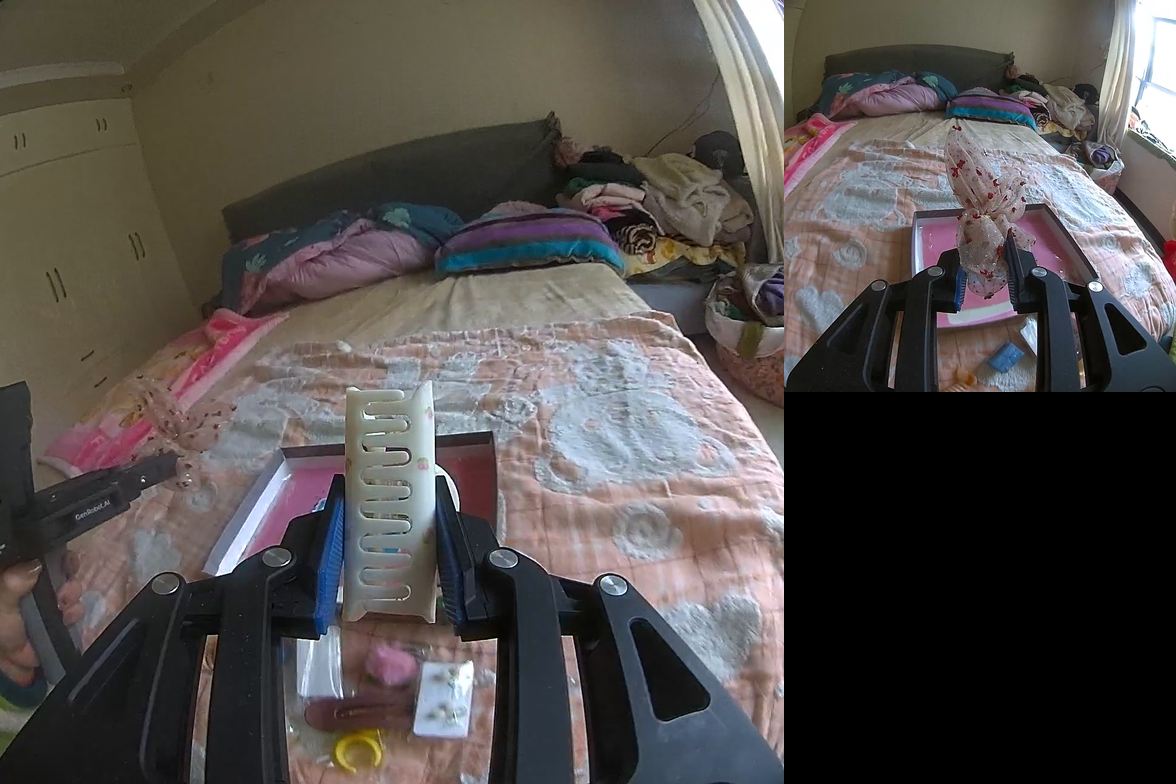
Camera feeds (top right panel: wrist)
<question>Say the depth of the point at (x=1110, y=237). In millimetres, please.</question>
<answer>389 mm</answer>
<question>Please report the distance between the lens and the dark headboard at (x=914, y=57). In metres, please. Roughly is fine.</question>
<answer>1.42 m</answer>
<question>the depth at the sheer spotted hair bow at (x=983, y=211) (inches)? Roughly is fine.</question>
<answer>4 in</answer>
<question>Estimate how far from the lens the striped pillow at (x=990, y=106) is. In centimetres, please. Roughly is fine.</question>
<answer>108 cm</answer>
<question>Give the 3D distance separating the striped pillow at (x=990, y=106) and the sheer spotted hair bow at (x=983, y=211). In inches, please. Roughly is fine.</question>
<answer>44 in</answer>
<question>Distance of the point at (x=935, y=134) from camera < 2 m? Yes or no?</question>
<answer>Yes</answer>
